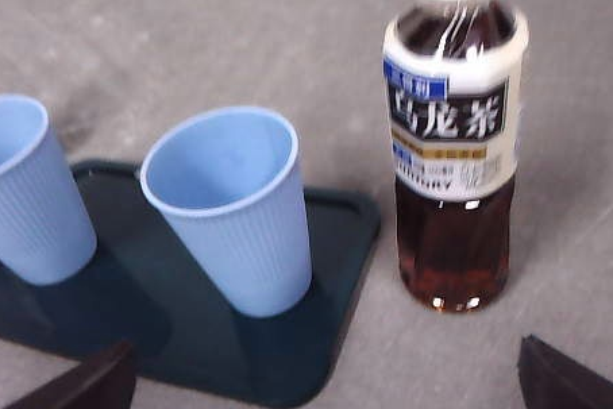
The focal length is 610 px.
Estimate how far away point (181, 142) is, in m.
0.34
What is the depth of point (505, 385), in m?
0.32
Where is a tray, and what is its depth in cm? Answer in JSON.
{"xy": [290, 363], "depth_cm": 34.6}
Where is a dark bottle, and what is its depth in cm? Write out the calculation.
Pixel: (458, 134)
Opposite edges: (387, 111), (519, 123)
Apparent size = √((519 - 387)² + (123 - 111)²) = 133 px
True size ≈ 5.7 cm
Depth = focal length × true size / apparent size = 610 × 5.7 / 133 = 26.1 cm
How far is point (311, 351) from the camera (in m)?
0.35
